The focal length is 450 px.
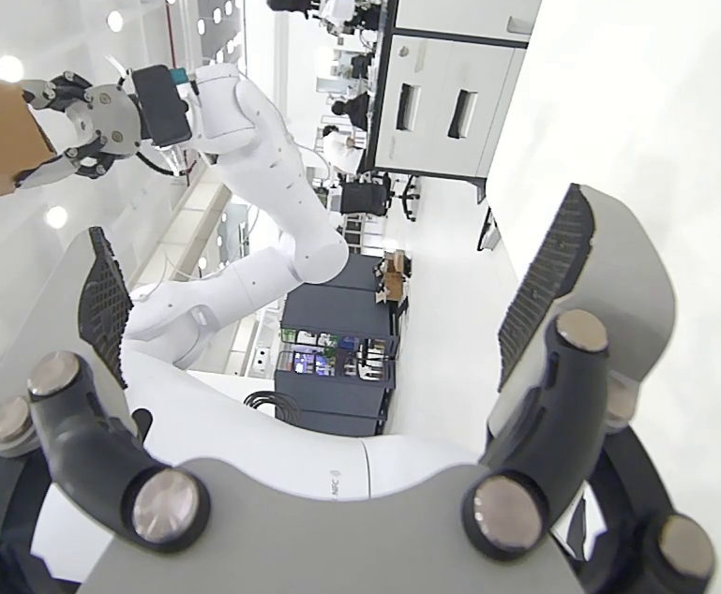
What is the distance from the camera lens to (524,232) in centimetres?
64.4

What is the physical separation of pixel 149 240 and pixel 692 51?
6239 mm

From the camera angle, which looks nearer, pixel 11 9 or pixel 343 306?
pixel 11 9

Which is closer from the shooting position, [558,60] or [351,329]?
[558,60]

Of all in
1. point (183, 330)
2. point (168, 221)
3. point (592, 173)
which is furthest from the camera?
point (168, 221)

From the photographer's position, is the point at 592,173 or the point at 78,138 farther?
the point at 592,173

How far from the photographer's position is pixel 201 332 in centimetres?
68.3

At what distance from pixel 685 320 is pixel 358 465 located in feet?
1.23

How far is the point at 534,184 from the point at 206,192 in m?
6.09

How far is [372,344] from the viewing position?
512.6 centimetres

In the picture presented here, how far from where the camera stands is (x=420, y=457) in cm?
58.9

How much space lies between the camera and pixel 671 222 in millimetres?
362

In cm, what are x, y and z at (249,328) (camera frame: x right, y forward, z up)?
(-142.2, 573.1, -38.7)

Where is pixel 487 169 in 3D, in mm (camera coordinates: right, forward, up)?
(321, 1133, 326)

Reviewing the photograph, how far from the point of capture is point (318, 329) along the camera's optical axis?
16.772ft

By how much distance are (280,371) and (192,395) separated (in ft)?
15.57

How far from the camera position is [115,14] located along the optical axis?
13.425 feet

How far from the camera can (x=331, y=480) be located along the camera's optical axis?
53.8cm

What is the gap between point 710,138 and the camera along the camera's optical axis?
1.043 feet

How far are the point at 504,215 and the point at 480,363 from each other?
206.0 centimetres

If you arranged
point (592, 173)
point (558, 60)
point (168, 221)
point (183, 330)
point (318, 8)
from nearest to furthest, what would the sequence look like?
1. point (592, 173)
2. point (558, 60)
3. point (183, 330)
4. point (318, 8)
5. point (168, 221)

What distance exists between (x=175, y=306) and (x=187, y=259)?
5.68 metres

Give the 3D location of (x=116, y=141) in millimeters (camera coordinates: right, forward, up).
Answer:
(-247, 418, 152)
